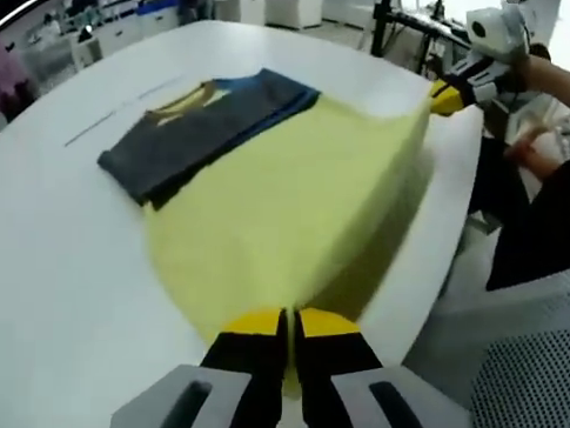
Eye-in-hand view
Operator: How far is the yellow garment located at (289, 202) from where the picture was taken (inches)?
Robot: 9.8 in
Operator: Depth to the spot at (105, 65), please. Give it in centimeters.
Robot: 57.0 cm
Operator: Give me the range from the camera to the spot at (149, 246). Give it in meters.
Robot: 0.214 m
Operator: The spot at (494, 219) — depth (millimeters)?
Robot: 765 mm
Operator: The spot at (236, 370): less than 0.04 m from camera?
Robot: No
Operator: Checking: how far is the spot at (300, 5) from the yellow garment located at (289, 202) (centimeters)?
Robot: 422.1 cm
